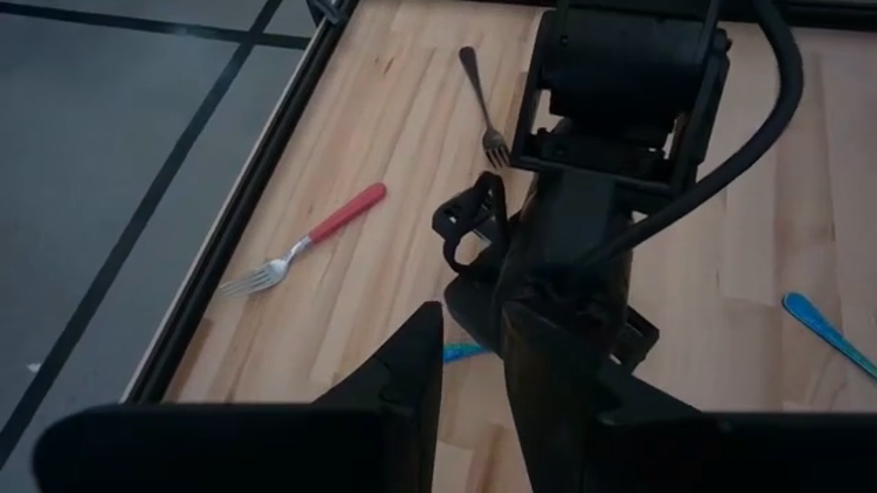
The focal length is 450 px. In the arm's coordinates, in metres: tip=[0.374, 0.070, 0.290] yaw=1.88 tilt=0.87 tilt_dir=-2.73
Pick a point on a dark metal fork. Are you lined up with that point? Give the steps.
Dark metal fork: pixel (495, 145)
Going straight down, the gripper lands at: (499, 449)
Gap right in the image ≈ 0.016 m
Gap up in the image ≈ 0.303 m
Image right, in the arm's axes = (cos(yaw), sin(yaw)) = (cos(1.88), sin(1.88)) = (-0.304, 0.953)
Image up, in the arm's axes = (-sin(yaw), cos(yaw)) = (-0.953, -0.304)
Move = gap right × image right + gap up × image up = 0.016 × (-0.304, 0.953) + 0.303 × (-0.953, -0.304) = (-0.294, -0.077) m
Goal = tip + move = (0.374, 0.070) + (-0.294, -0.077) = (0.080, -0.007) m
Length of the move = √((-0.294)² + (-0.077)²) = 0.304 m
Lined up (within 0.02 m)? 0.304 ≥ 0.02, so no
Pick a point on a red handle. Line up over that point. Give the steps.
Red handle: pixel (373, 193)
Going straight down, the gripper lands at: (499, 449)
Gap right in the image ≈ -0.117 m
Gap up in the image ≈ 0.251 m
Image right, in the arm's axes = (cos(yaw), sin(yaw)) = (cos(1.88), sin(1.88)) = (-0.304, 0.953)
Image up, in the arm's axes = (-sin(yaw), cos(yaw)) = (-0.953, -0.304)
Move = gap right × image right + gap up × image up = -0.117 × (-0.304, 0.953) + 0.251 × (-0.953, -0.304) = (-0.204, -0.188) m
Goal = tip + move = (0.374, 0.070) + (-0.204, -0.188) = (0.170, -0.118) m
Length of the move = √((-0.204)² + (-0.188)²) = 0.277 m
Already lined up (within 0.02 m)? 0.277 ≥ 0.02, so no
